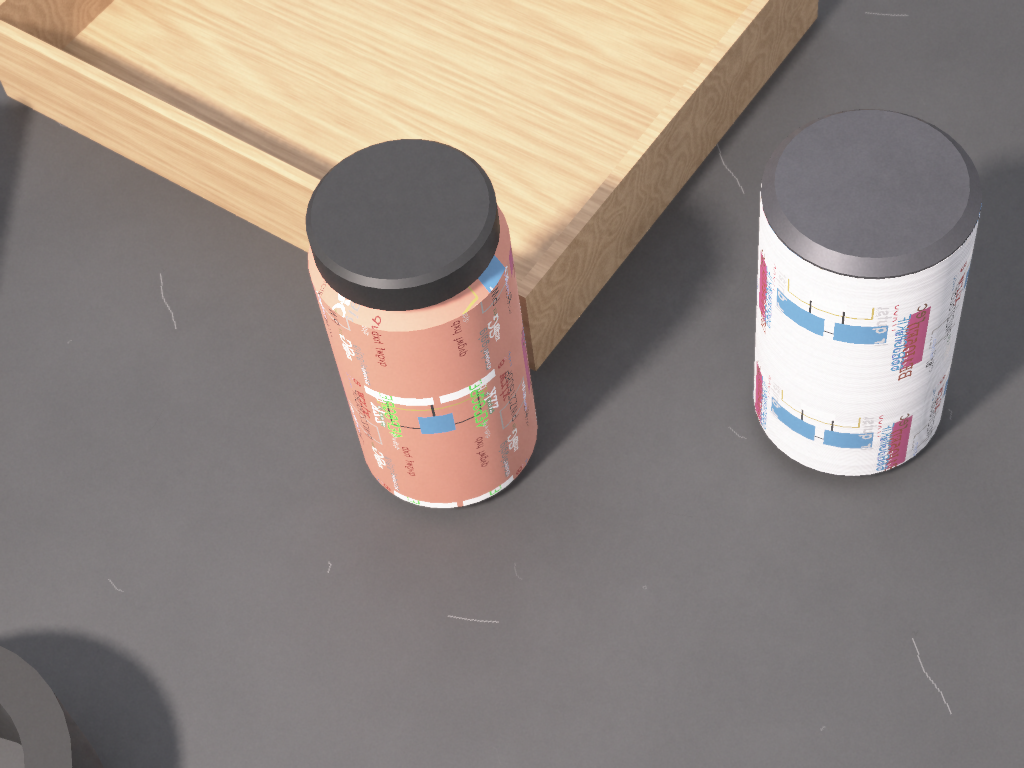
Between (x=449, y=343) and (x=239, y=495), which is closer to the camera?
(x=449, y=343)

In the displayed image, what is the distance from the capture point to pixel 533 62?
75.6 centimetres

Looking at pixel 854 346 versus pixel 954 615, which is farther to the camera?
pixel 954 615

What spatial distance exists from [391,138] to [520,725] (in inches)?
10.20

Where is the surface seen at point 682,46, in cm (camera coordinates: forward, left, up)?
(75.3, -7.0, 13.9)

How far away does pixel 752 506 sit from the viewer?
63.4 cm

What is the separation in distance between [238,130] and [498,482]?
209 mm

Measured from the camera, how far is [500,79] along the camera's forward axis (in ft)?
2.468

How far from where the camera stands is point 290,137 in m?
0.745

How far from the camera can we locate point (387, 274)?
53.7 cm

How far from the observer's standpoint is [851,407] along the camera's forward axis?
1.957ft

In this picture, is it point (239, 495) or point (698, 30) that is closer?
point (239, 495)

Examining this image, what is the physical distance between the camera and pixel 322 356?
686mm

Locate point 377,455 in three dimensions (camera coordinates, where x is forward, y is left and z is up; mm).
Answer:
(625, 46, -24)

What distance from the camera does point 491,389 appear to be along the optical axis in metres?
0.591

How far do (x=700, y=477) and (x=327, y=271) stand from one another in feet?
0.552

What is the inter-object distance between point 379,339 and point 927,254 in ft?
0.541

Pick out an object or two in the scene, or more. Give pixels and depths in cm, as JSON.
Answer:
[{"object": "jar", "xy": [424, 320], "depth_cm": 55.0}]
